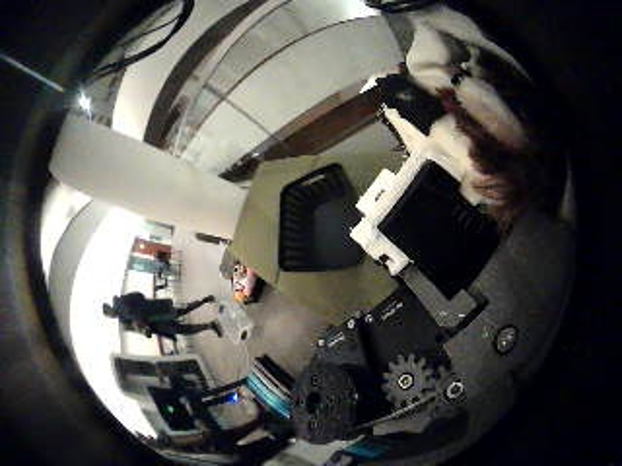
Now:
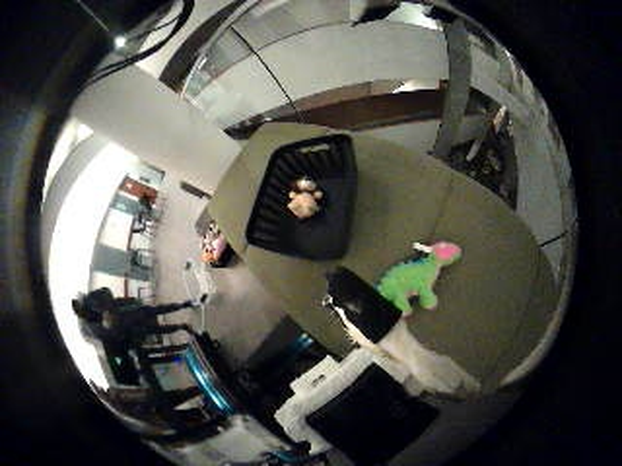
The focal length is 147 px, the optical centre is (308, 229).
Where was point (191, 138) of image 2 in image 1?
[199, 193]
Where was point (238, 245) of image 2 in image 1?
[269, 277]
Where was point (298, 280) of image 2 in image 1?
[331, 291]
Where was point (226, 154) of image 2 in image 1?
[234, 199]
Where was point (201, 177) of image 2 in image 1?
[215, 224]
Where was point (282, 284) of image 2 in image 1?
[319, 298]
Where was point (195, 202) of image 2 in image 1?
[212, 250]
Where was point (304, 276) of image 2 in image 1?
[335, 286]
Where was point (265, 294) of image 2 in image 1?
[302, 316]
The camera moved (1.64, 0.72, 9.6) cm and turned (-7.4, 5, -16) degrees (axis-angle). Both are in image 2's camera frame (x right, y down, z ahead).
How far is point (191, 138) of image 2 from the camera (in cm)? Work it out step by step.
Match in image 1: (199, 193)
Lens distortion: too large to triangulate
Estimated depth ≈ 77.7 cm
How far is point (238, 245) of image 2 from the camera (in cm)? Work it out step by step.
Match in image 1: (269, 277)
Lens distortion: small
Corrected for the turn = (269, 277) rotated by (7.4, -5, 16) degrees = (247, 244)
Disparity in x = 247 − 238 = 9 px, too small to triangulate
Estimated depth ≈ 66.2 cm
